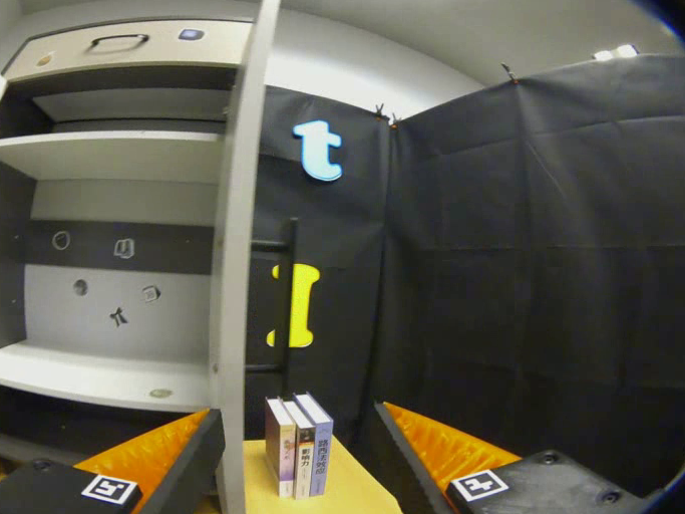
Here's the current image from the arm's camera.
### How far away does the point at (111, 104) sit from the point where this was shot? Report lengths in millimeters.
The depth is 483 millimeters.

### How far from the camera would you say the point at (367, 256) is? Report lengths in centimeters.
About 119.0 centimeters from the camera.

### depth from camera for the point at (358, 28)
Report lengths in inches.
Close to 65.3 inches.

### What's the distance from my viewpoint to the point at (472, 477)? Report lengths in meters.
0.069 meters or so.

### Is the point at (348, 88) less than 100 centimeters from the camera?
No.

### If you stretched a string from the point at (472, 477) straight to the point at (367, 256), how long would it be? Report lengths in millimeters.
It's about 1125 millimeters.

